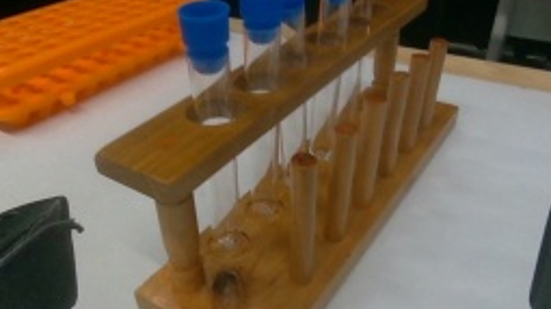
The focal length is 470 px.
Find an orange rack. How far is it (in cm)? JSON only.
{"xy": [24, 65], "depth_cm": 33.7}
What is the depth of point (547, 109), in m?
0.34
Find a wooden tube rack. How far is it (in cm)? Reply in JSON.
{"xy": [236, 303], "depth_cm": 19.1}
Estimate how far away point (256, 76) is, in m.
0.18
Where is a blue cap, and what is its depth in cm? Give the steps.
Pixel: (202, 14)
Edge pixels: (203, 1), (203, 72)
Size in the image = 72 - 1 = 71 px
Real size: about 2.4 cm
Depth = focal length * real size / size in the image = 470 * 2.4 / 71 = 15.9 cm
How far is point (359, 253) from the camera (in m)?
0.22
